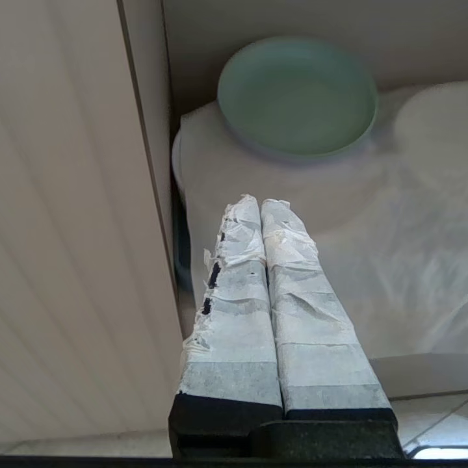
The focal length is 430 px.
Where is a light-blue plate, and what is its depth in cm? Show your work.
Pixel: (297, 88)
Opposite edges: (218, 98), (376, 98)
Apparent span = 376 − 218 = 158 px
Real span ≈ 20.0 cm
Distance from the camera = focal length × real span ÷ apparent span = 430 × 20.0 ÷ 158 = 54.4 cm
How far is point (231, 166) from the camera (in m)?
0.489
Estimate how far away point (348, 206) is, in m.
0.464
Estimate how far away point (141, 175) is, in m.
0.271
